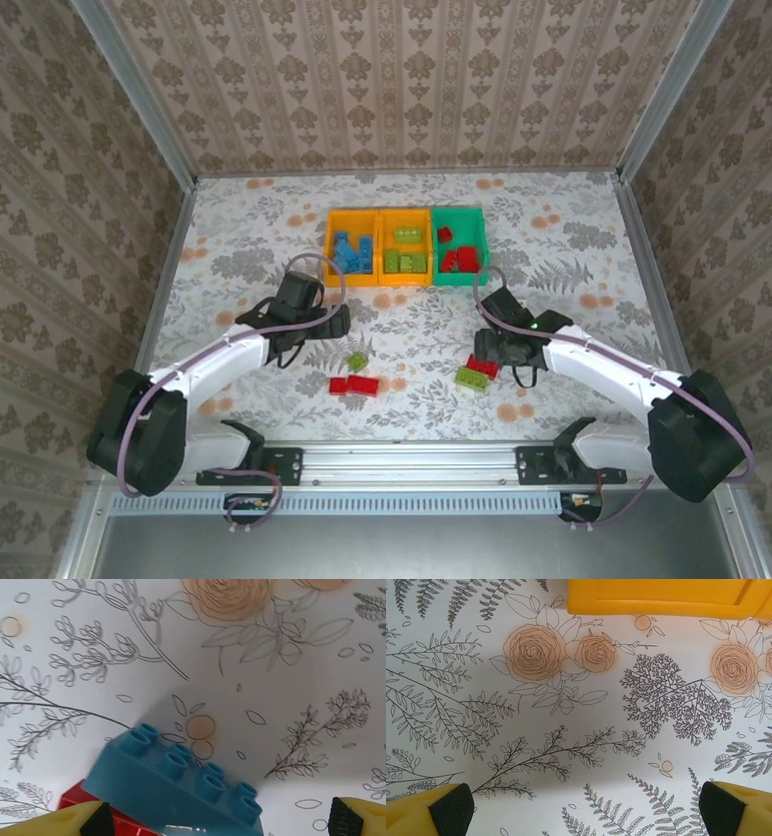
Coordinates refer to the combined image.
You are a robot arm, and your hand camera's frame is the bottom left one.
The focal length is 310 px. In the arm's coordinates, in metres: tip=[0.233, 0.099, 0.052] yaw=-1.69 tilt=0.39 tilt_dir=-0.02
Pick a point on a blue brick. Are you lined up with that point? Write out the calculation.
Blue brick: pixel (180, 783)
Where the gripper would land: (222, 794)
Offset right in the picture ≈ -0.015 m
Offset up in the picture ≈ 0.005 m
Picture right, in the arm's axes = (cos(yaw), sin(yaw)) = (cos(-1.69), sin(-1.69)) = (-0.119, -0.993)
Picture up, in the arm's axes = (-sin(yaw), cos(yaw)) = (0.993, -0.119)
Move = offset right × picture right + offset up × picture up = -0.015 × (-0.119, -0.993) + 0.005 × (0.993, -0.119) = (0.007, 0.014) m
Goal = tip + move = (0.233, 0.099) + (0.007, 0.014) = (0.240, 0.113) m
Length of the move = √(0.007² + 0.014²) = 0.016 m
Lined up (within 0.02 m)? 0.016 < 0.02, so yes
